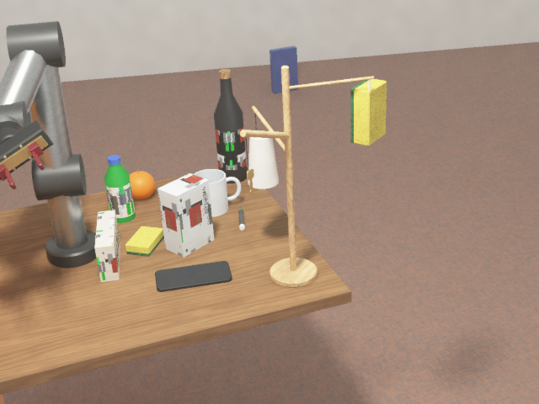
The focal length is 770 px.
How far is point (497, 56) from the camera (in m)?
5.004
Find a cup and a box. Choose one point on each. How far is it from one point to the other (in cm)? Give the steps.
Cup: at (263, 162), depth ≈ 162.2 cm
Box: at (186, 214), depth ≈ 169.7 cm
Offset across the image ≈ 20.2 cm
Depth offset = 169.7 − 162.2 = 7.5 cm
Straight-line distance = √(offset across the image² + depth offset²) = √(20.2² + 7.5²) = 21.5 cm
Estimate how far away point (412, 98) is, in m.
4.412
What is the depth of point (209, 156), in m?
3.822
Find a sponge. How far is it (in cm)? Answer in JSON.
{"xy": [145, 241], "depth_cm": 175.4}
